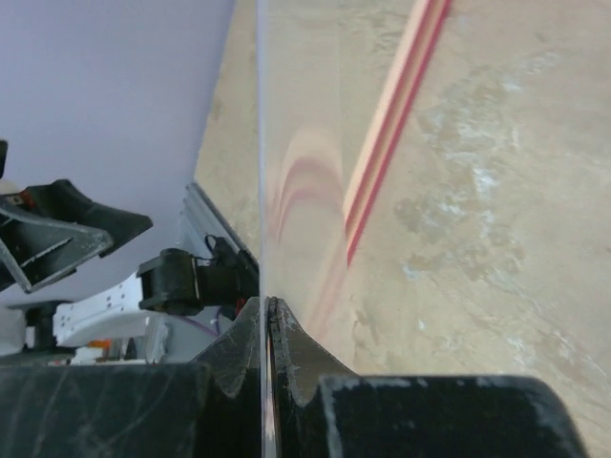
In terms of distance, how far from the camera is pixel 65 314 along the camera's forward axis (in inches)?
23.62

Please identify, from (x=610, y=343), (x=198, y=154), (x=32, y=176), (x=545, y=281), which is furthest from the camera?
(x=198, y=154)

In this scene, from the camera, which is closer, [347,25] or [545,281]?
[545,281]

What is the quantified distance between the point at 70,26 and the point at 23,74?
104 millimetres

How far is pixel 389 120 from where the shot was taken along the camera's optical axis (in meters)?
0.40

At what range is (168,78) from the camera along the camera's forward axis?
0.72 m

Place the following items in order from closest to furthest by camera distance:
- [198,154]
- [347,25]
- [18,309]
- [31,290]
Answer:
[31,290] → [347,25] → [18,309] → [198,154]

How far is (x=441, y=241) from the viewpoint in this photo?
1.167 ft

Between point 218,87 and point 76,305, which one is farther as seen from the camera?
point 218,87

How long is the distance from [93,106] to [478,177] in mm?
627

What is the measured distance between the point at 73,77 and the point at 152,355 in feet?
2.10

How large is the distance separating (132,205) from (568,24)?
2.409 ft

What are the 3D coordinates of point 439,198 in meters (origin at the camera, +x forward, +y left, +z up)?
(0.359, -0.112, 0.025)

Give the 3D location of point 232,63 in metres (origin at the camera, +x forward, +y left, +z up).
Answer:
(0.696, 0.125, 0.280)

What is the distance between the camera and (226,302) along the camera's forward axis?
0.60 metres

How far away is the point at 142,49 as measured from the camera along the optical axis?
675 millimetres

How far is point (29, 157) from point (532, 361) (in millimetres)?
755

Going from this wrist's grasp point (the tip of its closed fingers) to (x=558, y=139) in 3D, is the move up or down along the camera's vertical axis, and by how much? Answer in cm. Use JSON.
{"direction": "up", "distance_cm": 8.7}

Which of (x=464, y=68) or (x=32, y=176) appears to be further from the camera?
(x=32, y=176)

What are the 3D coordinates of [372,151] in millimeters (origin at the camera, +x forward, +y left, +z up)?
(403, -63, 74)

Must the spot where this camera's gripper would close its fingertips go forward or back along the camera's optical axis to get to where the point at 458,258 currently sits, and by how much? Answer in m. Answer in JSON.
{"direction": "forward", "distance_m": 0.195}

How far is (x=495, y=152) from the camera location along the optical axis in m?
0.32

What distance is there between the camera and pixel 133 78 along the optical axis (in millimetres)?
689

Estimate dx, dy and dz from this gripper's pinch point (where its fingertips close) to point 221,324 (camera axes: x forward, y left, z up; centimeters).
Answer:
(53.6, 12.7, -13.2)

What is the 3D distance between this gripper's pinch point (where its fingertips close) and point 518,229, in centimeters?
22.9

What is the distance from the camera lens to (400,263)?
15.36 inches

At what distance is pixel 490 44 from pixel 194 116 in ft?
1.88
